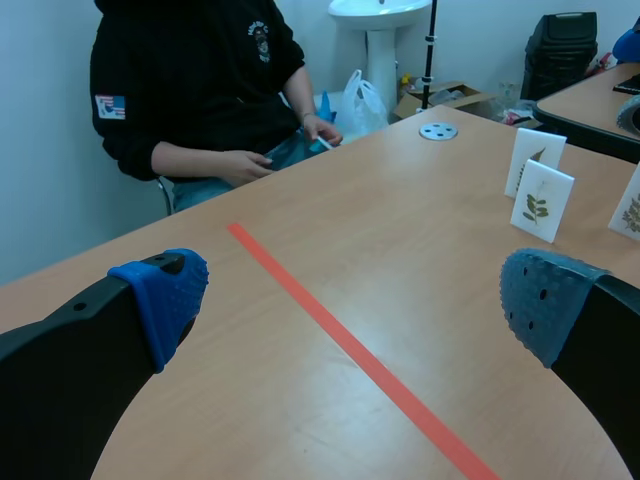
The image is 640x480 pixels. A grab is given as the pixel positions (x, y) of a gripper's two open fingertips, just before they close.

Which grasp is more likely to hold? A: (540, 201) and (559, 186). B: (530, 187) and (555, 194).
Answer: A

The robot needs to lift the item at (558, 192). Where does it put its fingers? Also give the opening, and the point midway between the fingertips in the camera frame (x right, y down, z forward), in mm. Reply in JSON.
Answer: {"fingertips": [[511, 180], [577, 202]], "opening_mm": 82, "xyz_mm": [276, -72, 490]}

